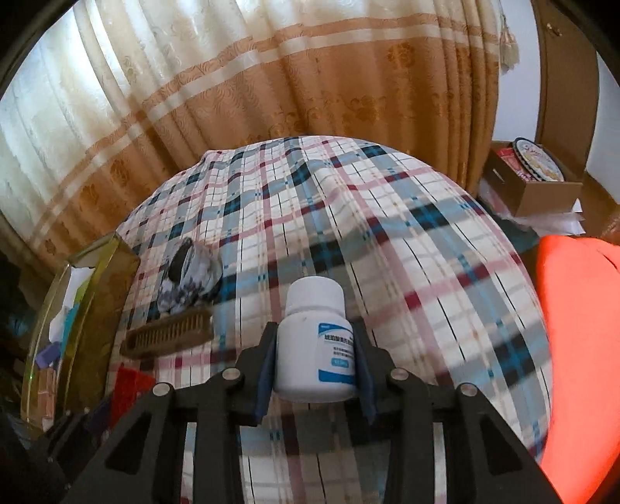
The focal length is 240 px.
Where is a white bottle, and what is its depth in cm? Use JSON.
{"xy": [315, 354], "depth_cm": 8.7}
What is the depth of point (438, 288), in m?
0.12
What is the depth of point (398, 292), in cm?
12.7
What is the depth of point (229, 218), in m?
0.23
